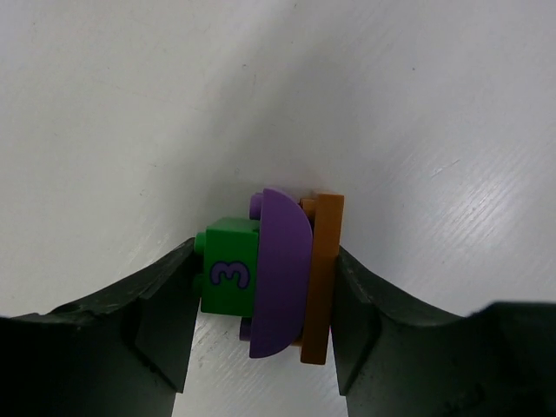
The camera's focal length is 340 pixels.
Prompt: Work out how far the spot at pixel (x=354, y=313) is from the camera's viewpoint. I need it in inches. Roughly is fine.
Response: The spot at pixel (x=354, y=313) sits about 4 in away.

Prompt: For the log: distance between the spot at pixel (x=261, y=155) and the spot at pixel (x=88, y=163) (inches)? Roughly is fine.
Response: Roughly 3 in.

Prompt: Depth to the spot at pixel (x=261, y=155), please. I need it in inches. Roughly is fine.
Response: 6 in.

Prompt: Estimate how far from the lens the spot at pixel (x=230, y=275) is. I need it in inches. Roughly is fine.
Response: Estimated at 5 in.

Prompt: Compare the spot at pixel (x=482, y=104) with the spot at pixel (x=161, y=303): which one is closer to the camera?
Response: Going with the spot at pixel (x=161, y=303).

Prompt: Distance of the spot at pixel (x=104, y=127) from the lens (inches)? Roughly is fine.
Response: 6 in from the camera.

